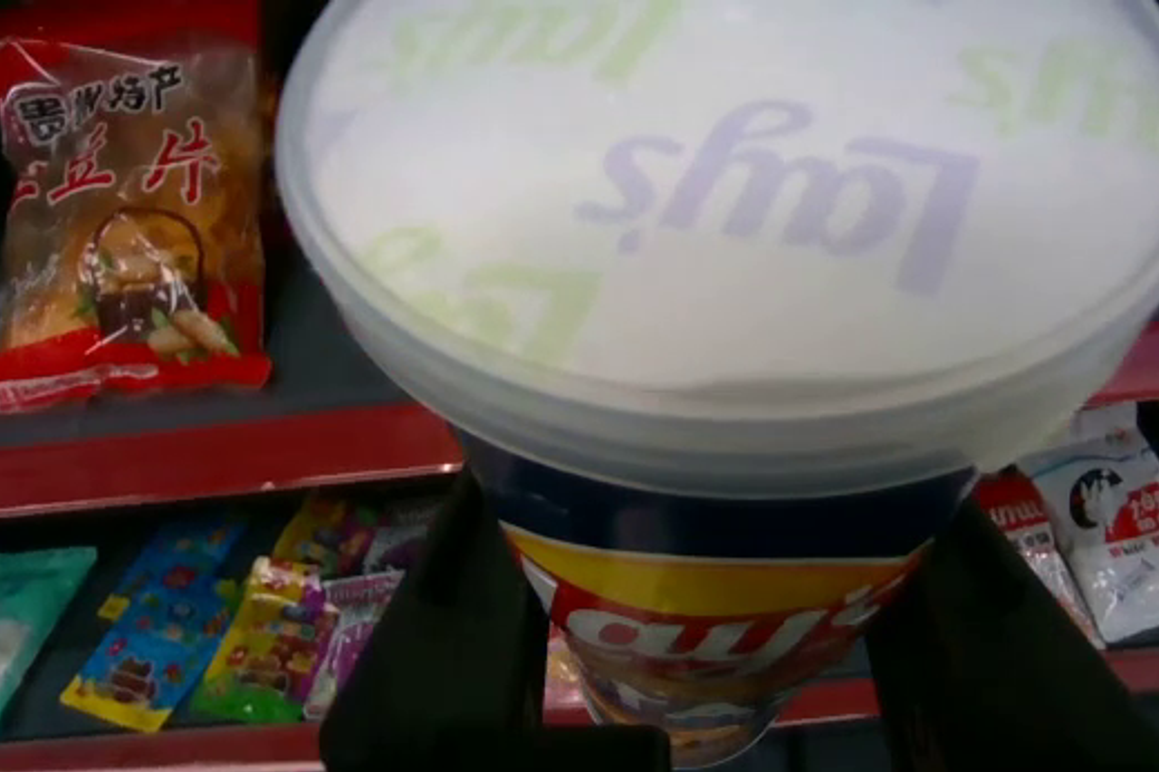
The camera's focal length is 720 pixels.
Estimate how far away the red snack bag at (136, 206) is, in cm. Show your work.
Real size ≈ 14.6 cm
Opposite edges: (10, 206), (260, 206)
Apparent size = 260 − 10 = 250 px
Distance = focal length × real size ÷ apparent size = 720 × 14.6 ÷ 250 = 42.0 cm
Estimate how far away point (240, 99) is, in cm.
43.2
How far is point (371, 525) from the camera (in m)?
0.825
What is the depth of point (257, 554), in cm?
81.1
